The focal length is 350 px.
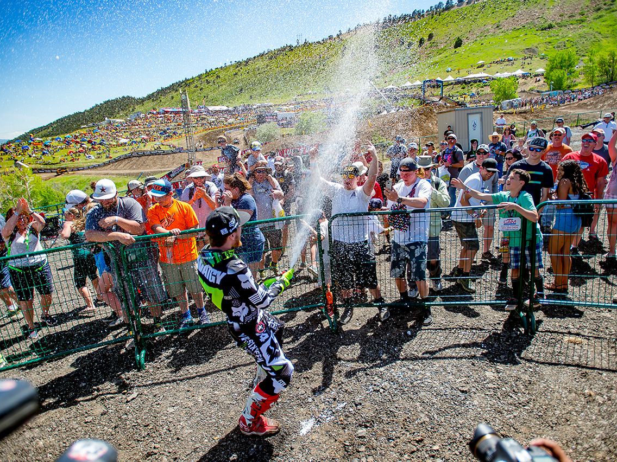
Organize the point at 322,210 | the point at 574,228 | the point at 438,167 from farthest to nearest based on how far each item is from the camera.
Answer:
1. the point at 438,167
2. the point at 322,210
3. the point at 574,228

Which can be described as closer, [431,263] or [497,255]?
[431,263]

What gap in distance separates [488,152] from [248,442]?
5990 mm

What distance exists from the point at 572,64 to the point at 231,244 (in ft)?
314

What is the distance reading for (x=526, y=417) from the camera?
3.04 meters

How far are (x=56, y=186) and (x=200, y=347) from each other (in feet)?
141

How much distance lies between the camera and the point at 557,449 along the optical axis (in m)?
1.25

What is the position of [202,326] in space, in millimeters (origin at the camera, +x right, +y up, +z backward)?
(-1426, -1297, -4732)

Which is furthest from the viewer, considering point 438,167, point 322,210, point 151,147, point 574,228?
point 151,147

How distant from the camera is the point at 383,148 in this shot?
76.5 feet

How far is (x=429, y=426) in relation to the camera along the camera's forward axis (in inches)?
121

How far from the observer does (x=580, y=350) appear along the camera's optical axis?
150 inches

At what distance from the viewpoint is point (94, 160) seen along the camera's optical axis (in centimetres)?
6326

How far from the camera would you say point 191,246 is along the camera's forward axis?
4843mm

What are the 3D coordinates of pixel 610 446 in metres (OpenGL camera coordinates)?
(2.37, -1.70, -2.66)

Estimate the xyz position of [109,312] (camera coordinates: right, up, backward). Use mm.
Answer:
(-3480, -1421, -6168)

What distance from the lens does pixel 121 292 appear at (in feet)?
15.1

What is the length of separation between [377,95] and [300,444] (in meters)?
54.0

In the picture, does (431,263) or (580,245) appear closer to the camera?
(431,263)

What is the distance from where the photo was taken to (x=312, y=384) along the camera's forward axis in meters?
3.78

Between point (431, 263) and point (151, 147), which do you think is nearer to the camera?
point (431, 263)

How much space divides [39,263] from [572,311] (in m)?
7.45

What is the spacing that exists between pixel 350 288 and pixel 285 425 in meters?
2.08
